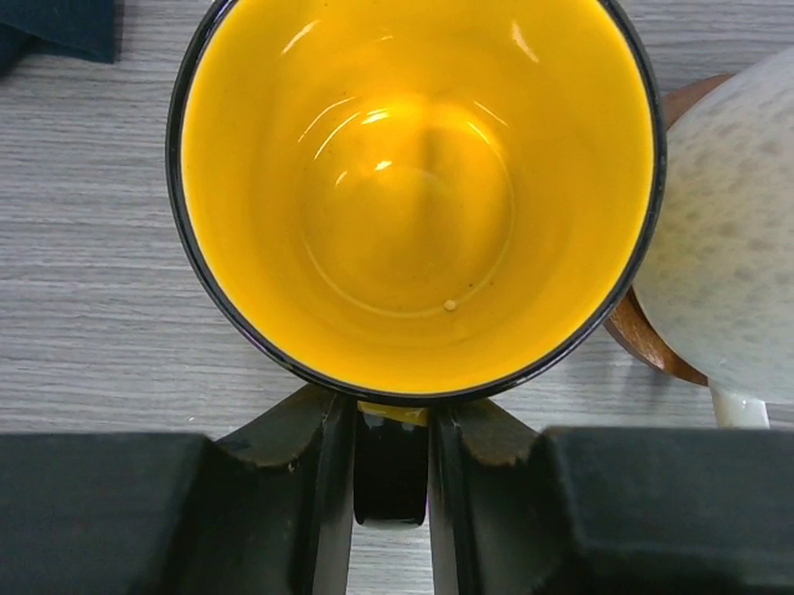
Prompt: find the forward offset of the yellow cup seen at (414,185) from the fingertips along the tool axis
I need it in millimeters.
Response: 32

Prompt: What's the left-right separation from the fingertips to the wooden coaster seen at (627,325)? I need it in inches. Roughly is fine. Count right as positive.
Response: 3

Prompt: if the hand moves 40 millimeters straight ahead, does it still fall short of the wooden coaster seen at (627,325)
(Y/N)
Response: N

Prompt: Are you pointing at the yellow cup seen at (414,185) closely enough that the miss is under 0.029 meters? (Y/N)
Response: N

